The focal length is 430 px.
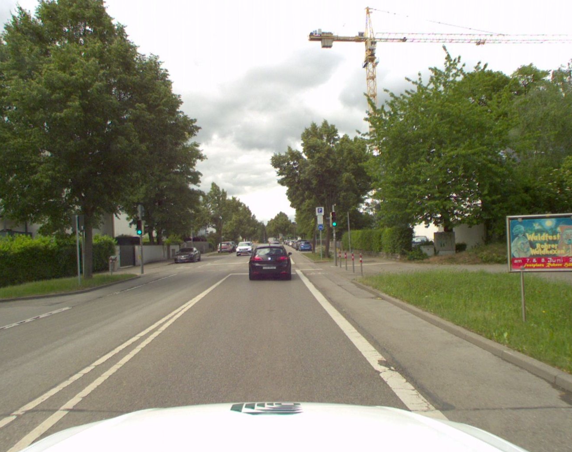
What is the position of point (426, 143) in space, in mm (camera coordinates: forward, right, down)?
(23765, 7476, -4358)

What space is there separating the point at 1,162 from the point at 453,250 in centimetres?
2286

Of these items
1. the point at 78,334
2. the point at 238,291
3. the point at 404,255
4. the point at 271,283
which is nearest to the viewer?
the point at 78,334

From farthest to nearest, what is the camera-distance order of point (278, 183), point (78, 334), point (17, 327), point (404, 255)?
point (278, 183), point (404, 255), point (17, 327), point (78, 334)

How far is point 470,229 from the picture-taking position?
93.0 ft

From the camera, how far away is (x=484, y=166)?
22289mm

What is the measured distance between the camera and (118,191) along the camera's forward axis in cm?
1774

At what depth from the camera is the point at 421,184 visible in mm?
23497

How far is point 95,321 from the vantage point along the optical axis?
8.64 meters

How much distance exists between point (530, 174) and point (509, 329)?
22926 mm

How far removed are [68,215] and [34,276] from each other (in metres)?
9.45

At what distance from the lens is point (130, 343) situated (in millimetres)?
6418

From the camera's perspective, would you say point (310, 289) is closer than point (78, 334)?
No

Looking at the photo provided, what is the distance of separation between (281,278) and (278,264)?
73.1 inches

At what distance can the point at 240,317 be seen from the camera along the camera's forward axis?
8.57m

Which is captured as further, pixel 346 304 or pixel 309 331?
pixel 346 304

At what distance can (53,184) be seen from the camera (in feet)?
58.1

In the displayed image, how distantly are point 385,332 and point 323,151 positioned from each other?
85.0 ft

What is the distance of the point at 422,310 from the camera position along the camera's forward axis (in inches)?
339

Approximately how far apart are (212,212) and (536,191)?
43.9 m

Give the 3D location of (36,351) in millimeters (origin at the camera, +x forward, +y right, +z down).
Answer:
(6113, -3750, 1858)

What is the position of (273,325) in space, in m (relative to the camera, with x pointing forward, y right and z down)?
(7.83, -0.27, 1.81)

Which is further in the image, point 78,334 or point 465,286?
point 465,286
